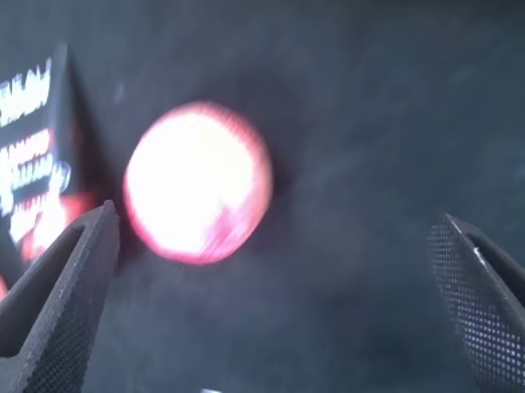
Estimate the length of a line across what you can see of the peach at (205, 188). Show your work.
Physical size ≈ 6.5 cm
Endpoints: (133, 152), (263, 217)
Apparent size = √((263 − 133)² + (217 − 152)²) = 145 px
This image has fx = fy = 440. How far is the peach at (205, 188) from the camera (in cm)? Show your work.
Distance = focal length × physical size ÷ apparent size = 440 × 6.5 ÷ 145 = 19.7 cm
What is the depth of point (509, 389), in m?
0.09
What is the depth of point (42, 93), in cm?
22.9
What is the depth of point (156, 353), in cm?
29.9
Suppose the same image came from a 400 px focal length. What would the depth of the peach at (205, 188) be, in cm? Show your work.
Distance = focal length × physical size ÷ apparent size = 400 × 6.5 ÷ 145 = 17.9 cm
